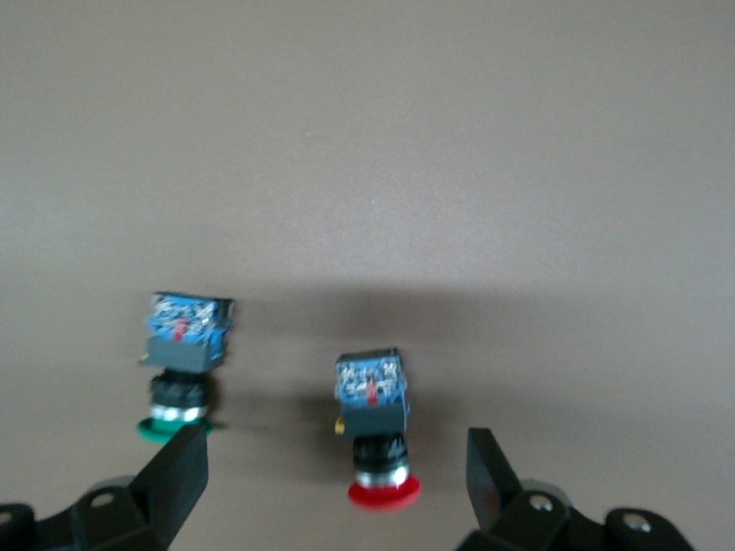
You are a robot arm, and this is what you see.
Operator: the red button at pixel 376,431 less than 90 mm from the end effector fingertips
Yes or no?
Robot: yes
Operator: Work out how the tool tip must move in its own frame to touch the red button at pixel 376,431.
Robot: right by 14 mm, then down by 26 mm, then forward by 59 mm
